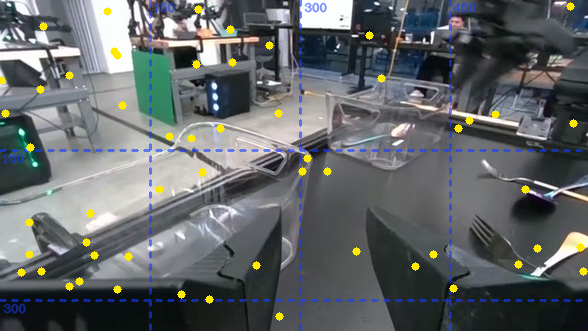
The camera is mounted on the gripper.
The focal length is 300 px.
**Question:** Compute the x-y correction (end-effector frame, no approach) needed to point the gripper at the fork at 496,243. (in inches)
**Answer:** right by 8.2 inches, down by 5.2 inches

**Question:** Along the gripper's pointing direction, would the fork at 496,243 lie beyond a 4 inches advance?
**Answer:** yep

